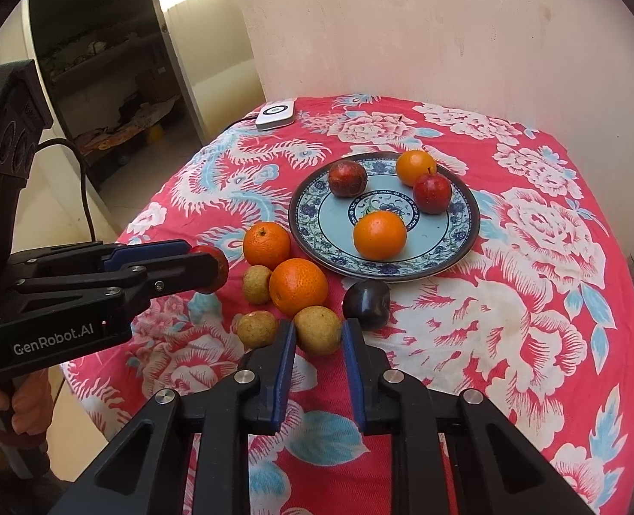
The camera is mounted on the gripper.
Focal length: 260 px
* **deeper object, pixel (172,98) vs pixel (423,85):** Pixel (172,98).
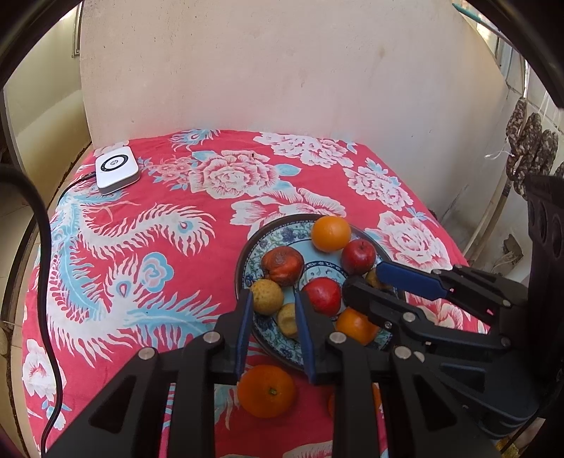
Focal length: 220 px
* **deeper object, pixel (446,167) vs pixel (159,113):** Pixel (446,167).
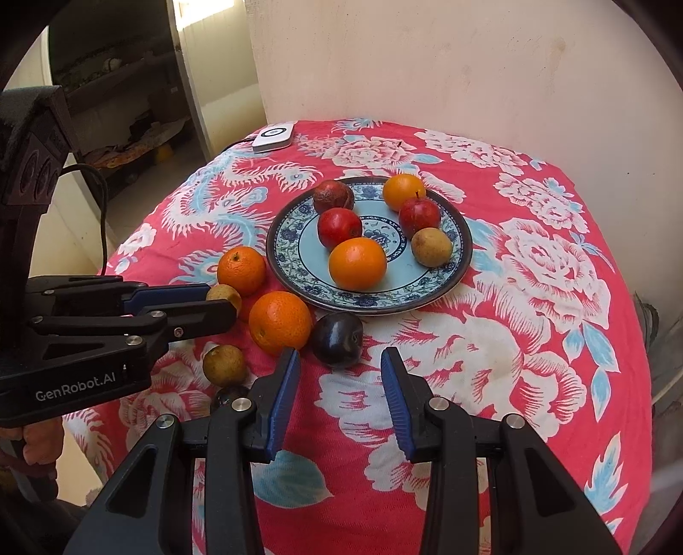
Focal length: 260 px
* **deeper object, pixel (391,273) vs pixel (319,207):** Pixel (319,207).
